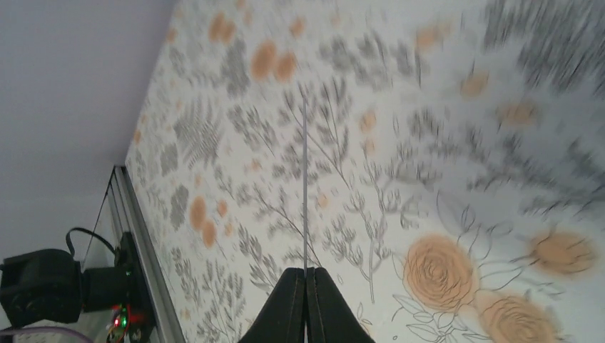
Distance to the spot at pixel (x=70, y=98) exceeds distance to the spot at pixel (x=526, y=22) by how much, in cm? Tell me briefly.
The spot at pixel (x=70, y=98) sits 41.2cm further back.
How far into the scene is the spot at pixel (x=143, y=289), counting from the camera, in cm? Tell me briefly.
That's 44.4cm.
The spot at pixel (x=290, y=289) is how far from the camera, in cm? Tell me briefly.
The camera is 7.5cm from the spot at pixel (x=290, y=289).
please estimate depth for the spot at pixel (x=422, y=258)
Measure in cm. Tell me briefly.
Its depth is about 17.5cm.
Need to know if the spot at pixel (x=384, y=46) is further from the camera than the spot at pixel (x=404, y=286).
Yes
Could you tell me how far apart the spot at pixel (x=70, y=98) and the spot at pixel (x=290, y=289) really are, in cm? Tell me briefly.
Roughly 67.5cm in a straight line.
